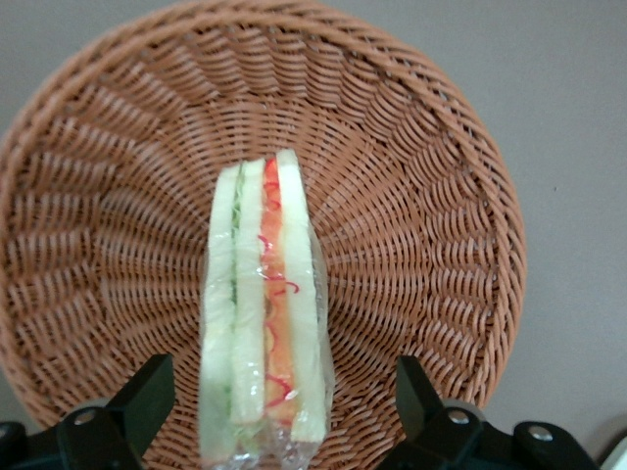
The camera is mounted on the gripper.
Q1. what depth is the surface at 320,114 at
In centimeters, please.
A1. Its depth is about 23.1 cm.

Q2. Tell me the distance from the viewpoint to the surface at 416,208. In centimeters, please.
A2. It's about 24.2 cm away.

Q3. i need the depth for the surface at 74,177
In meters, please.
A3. Approximately 0.217 m.

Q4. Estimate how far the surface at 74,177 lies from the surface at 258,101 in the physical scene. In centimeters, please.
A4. I'd say 11.5 cm.

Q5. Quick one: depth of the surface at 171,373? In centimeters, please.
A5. That's 14.9 cm.

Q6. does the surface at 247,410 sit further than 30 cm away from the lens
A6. Nope.

